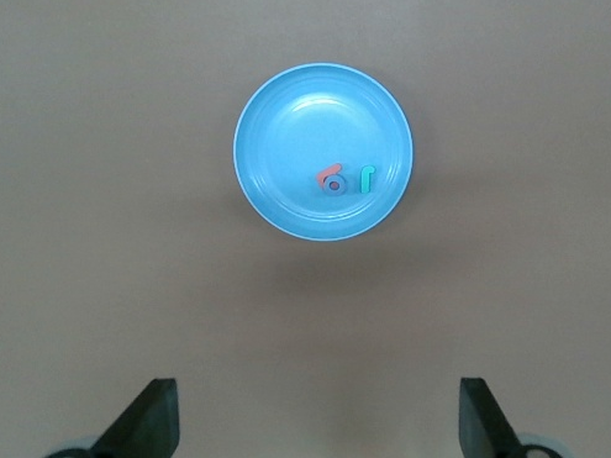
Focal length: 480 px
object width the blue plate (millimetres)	197
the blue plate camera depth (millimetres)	540
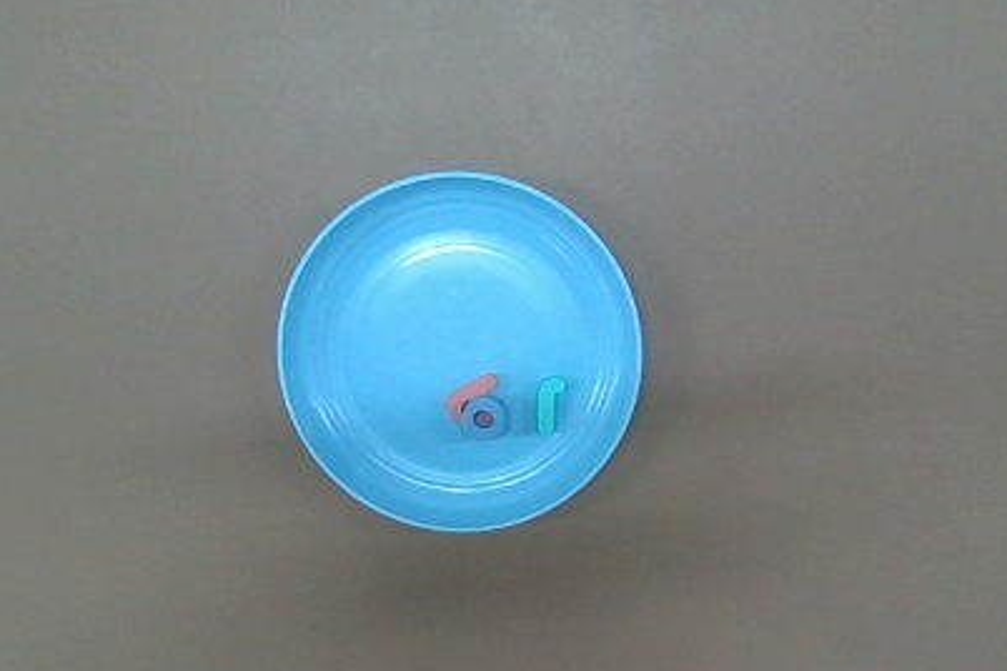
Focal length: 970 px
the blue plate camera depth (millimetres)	540
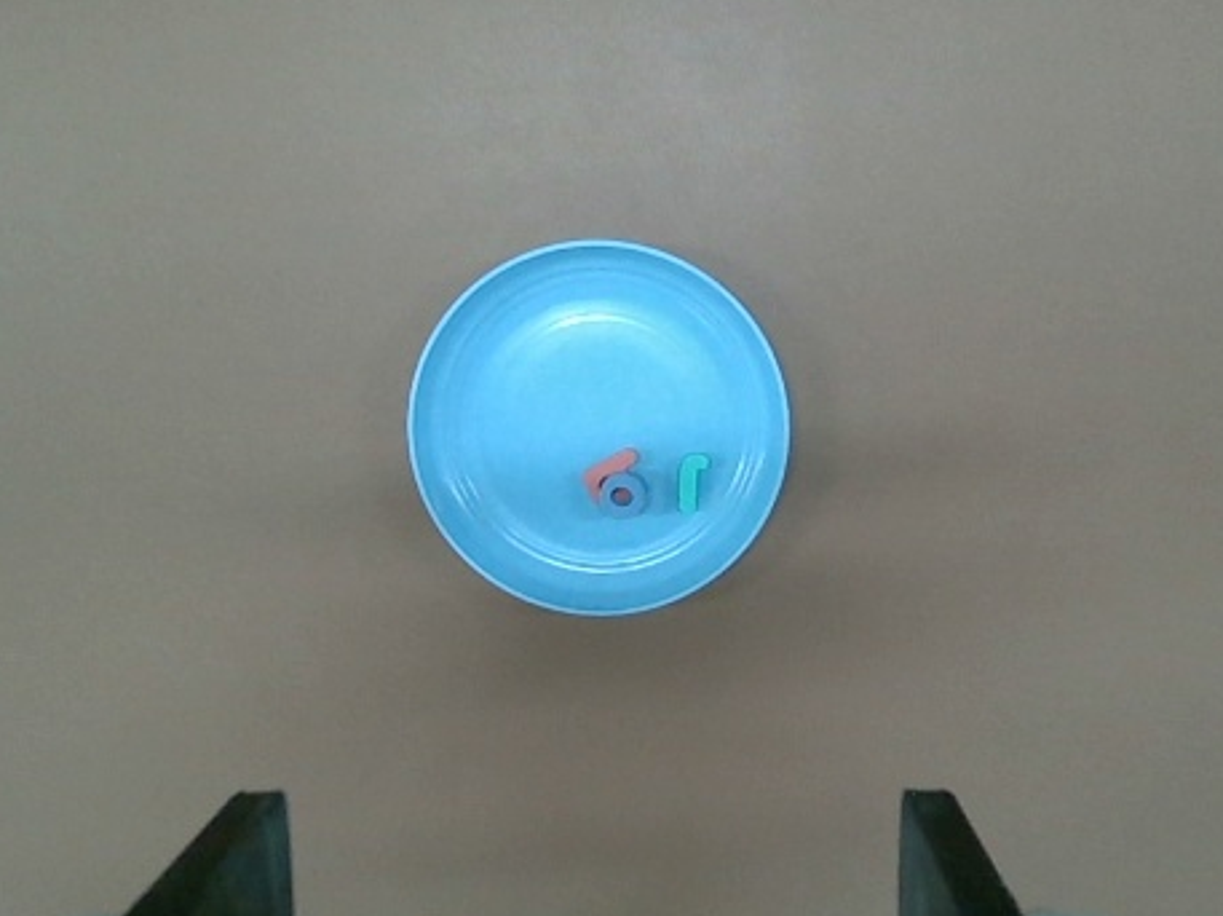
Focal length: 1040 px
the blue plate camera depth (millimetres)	553
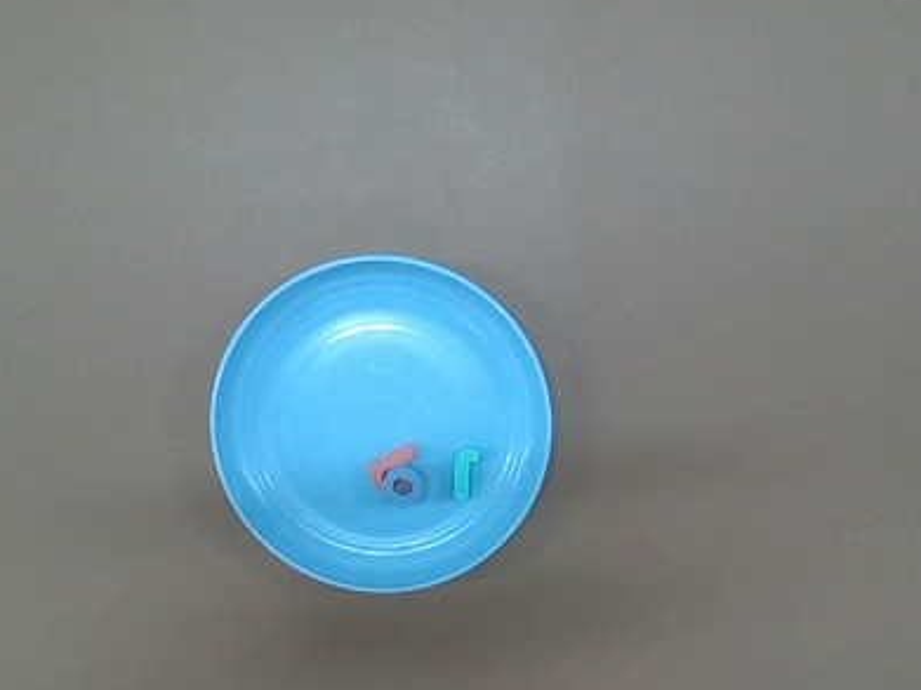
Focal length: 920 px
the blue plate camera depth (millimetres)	541
